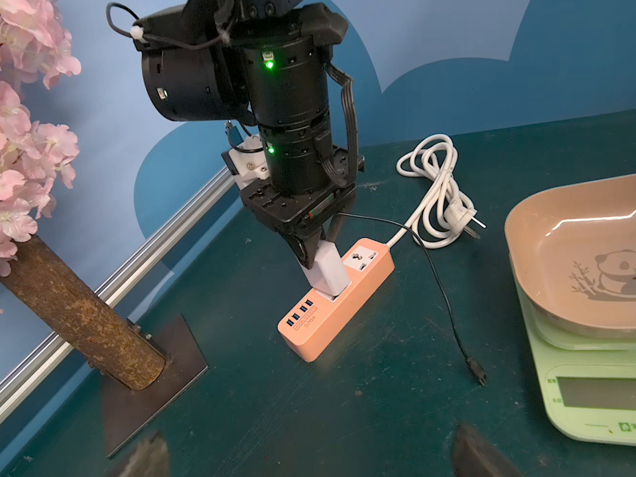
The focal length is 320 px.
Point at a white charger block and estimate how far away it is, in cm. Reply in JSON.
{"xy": [328, 276], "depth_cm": 33.8}
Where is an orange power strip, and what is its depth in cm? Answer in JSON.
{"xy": [318, 318], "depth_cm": 34.4}
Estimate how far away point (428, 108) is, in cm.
57.6
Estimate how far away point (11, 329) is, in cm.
43.1
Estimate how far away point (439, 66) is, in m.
0.526
